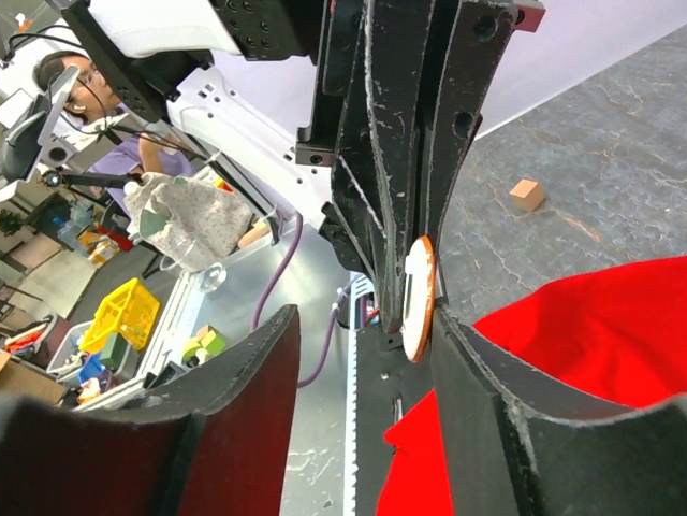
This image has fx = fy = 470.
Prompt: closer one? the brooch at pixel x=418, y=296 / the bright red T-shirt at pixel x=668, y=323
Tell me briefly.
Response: Closer: the brooch

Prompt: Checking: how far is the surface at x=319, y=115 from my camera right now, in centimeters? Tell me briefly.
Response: It's roughly 20.7 centimeters from the lens.

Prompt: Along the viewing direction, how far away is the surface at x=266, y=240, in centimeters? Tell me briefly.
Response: The depth is 87.6 centimeters.

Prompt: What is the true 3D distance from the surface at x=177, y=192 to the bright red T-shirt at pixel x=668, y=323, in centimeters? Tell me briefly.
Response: approx 78.9 centimeters

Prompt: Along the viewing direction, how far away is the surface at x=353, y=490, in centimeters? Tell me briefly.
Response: The surface at x=353, y=490 sits about 42.1 centimeters away.

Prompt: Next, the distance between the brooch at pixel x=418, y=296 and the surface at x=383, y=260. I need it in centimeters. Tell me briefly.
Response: About 3.4 centimeters.

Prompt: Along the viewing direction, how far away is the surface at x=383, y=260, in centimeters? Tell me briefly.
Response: Its depth is about 18.5 centimeters.

